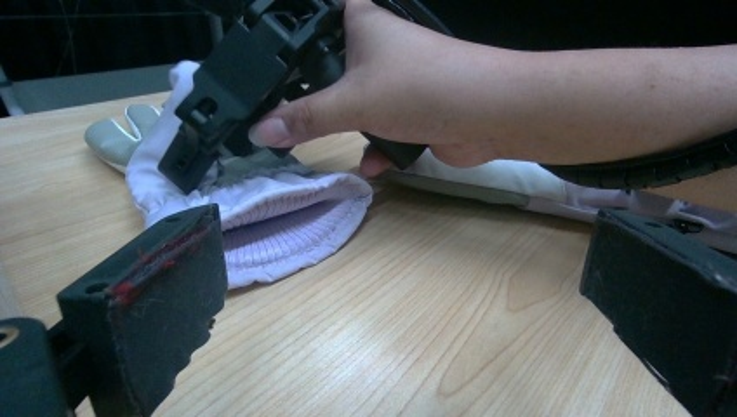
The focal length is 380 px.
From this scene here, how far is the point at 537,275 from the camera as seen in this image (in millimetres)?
200

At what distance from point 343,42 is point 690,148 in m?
0.168

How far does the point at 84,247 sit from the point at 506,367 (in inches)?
8.75

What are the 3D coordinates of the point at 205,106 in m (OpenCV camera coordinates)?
(-0.080, -0.050, 0.185)

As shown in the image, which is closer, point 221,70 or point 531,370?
point 531,370

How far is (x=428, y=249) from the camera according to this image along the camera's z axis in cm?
21.6

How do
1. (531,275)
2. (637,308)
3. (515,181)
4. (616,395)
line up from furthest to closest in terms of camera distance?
(515,181)
(531,275)
(616,395)
(637,308)

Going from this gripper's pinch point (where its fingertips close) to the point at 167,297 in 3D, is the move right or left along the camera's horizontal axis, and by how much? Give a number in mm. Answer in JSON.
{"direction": "left", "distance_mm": 45}

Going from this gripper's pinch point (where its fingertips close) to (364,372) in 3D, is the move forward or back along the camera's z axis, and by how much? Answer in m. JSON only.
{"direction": "forward", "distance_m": 0.033}

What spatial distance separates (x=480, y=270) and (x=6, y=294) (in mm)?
229

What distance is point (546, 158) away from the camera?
17.7 cm

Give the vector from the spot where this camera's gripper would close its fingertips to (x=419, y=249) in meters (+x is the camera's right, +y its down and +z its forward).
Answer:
(0.020, 0.016, 0.102)

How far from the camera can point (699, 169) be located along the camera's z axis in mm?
150

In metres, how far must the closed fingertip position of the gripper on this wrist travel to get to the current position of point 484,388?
0.076

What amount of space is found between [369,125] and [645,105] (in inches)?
4.57

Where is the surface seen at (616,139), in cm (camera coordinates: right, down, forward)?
(10.5, -2.9, 15.8)

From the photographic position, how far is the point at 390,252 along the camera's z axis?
0.212 meters

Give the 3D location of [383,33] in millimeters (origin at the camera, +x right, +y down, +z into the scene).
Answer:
(7, -83, 178)

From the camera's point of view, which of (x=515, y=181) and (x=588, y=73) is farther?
(x=515, y=181)

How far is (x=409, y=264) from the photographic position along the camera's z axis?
20.3 centimetres

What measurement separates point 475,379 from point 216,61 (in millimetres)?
180

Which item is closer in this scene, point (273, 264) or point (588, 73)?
point (588, 73)

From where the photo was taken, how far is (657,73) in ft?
0.483

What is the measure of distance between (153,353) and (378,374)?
0.333 feet

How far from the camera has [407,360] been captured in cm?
15.3

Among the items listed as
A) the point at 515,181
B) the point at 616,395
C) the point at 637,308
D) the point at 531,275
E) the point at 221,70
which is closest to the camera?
the point at 637,308

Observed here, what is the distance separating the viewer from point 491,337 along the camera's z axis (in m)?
0.164
